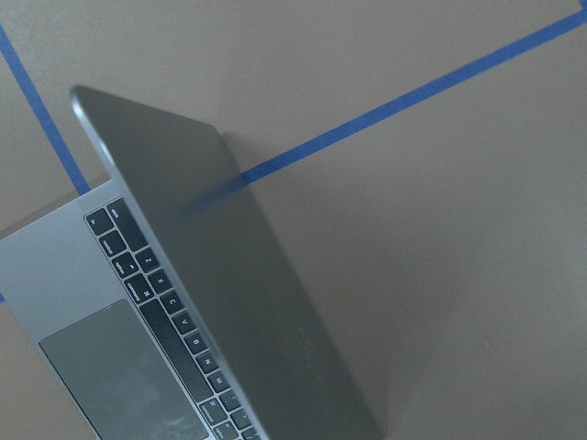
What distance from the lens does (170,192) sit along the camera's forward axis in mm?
161

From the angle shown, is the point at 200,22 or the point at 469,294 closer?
the point at 200,22

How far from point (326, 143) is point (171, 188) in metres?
0.187

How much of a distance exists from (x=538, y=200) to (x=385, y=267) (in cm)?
12.9

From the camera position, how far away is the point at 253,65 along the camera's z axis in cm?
32.0

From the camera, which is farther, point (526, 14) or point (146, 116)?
point (526, 14)

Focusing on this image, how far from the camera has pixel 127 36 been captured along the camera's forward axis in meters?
0.319

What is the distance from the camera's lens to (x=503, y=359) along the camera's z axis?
14.01 inches

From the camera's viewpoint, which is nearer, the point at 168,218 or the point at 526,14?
the point at 168,218

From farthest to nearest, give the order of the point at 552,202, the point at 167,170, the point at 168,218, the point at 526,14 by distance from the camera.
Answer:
the point at 552,202, the point at 526,14, the point at 167,170, the point at 168,218

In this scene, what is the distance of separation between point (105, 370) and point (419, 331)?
0.266 meters

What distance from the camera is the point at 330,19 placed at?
313 millimetres

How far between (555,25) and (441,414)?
0.322 meters

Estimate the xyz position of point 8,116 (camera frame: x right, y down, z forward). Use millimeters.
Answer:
(-223, -83, 333)

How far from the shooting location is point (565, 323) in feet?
1.143

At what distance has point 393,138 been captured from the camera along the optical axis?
32.6 centimetres

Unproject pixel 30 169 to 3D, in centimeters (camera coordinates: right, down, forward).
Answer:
(-21.0, -4.2, 33.9)

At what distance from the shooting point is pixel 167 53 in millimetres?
320

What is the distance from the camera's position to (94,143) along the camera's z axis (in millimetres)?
120

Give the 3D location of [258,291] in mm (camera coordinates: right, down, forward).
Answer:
(-18, 36, 220)

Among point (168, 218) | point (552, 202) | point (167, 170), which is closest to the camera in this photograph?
point (168, 218)

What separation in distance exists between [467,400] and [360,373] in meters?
0.095

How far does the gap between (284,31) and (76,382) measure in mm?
334
